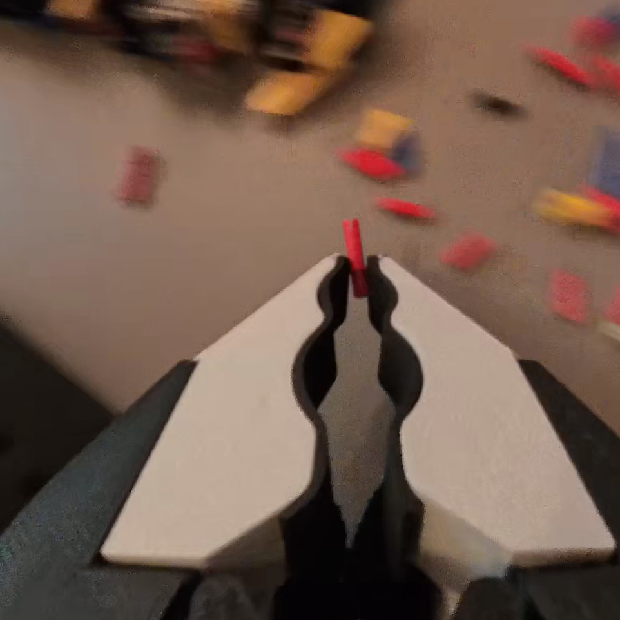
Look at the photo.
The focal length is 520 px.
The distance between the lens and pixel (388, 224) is 19 centimetres.
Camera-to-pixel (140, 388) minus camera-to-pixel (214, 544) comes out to 12 centimetres.
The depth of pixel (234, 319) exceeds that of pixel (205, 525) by 12 centimetres.
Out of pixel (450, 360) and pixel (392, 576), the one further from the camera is pixel (392, 576).
